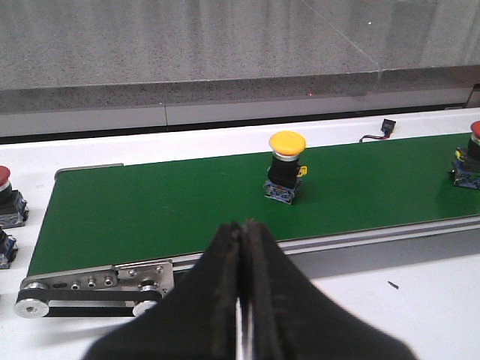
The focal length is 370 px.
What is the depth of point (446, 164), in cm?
46.9
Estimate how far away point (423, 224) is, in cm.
39.3
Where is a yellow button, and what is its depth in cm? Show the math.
Location: (286, 142)
Endpoints: (269, 143), (305, 143)
Span in the image = 305 - 269 = 36 px
True span ≈ 3.7 cm
Distance from the camera = focal length × true span / span in the image = 370 × 3.7 / 36 = 38.0 cm
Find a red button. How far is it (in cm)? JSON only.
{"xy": [4, 170], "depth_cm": 43.3}
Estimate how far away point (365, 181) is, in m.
0.44
